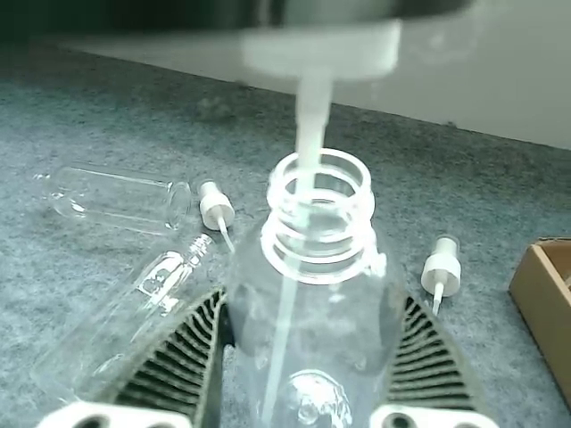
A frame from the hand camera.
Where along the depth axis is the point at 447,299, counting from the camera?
25.7 centimeters
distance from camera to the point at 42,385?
20.4 centimeters
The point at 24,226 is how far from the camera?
29.2 centimeters
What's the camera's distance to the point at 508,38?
36.7 centimeters
